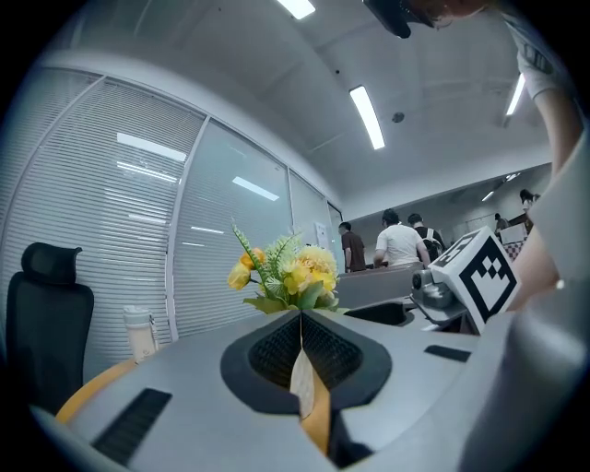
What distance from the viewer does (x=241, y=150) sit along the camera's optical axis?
1.16m

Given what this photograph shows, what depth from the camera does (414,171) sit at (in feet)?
8.12

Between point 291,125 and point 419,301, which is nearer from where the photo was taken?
point 419,301

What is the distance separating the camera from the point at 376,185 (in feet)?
9.75

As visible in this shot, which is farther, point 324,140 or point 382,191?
point 382,191

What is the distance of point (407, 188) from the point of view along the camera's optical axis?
8.358ft

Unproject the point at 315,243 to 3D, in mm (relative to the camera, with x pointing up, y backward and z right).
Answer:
(-82, -1818, 252)

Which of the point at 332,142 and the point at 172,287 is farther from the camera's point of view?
the point at 332,142

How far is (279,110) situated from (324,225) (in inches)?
85.21

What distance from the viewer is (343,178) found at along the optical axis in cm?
349.4

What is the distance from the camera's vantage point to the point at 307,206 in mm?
1900

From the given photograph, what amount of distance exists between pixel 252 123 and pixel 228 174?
0.96 meters

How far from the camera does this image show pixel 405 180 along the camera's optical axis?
2.59 m

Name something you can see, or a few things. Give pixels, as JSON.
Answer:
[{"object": "flowers", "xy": [286, 271]}]

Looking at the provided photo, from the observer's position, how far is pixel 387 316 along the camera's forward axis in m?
0.14

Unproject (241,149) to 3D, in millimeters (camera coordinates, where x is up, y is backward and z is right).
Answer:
(850, -1159, -536)

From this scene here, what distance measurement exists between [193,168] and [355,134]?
3.06 metres

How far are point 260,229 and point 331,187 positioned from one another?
2455mm
